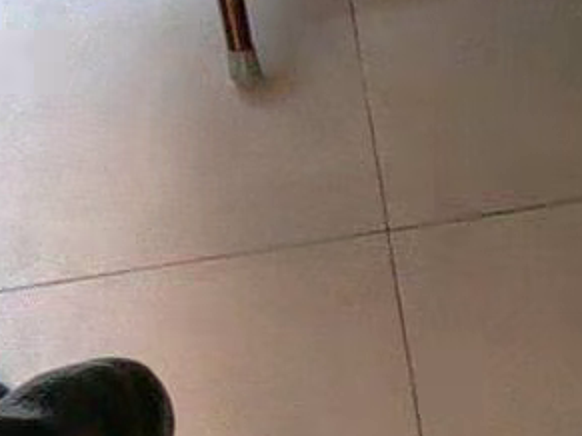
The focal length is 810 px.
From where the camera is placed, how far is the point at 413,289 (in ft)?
2.171

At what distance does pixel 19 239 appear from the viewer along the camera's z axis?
0.711 meters

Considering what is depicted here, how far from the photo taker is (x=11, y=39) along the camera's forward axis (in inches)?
29.98

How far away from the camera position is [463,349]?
2.115ft

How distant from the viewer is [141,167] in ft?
2.345

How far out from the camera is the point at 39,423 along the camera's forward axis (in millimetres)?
77

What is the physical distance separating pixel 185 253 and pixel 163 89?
14.8 cm

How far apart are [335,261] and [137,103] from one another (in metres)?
0.224

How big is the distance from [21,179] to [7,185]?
1.3 cm

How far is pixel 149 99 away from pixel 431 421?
14.47 inches

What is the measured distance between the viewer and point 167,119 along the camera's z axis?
72.3 centimetres

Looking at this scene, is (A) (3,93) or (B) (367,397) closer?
(B) (367,397)

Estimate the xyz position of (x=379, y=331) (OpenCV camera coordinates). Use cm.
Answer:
(7.3, 9.3, 65.6)

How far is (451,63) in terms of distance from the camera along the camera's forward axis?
0.707m

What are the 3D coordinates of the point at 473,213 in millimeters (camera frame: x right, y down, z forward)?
(154, -4, 673)

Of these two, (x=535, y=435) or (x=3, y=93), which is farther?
(x=3, y=93)

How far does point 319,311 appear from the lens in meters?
0.666

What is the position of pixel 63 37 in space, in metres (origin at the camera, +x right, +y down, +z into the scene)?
(-0.200, -0.158, 0.756)

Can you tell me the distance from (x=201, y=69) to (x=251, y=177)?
109 mm

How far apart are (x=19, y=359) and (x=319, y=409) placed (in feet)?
0.837
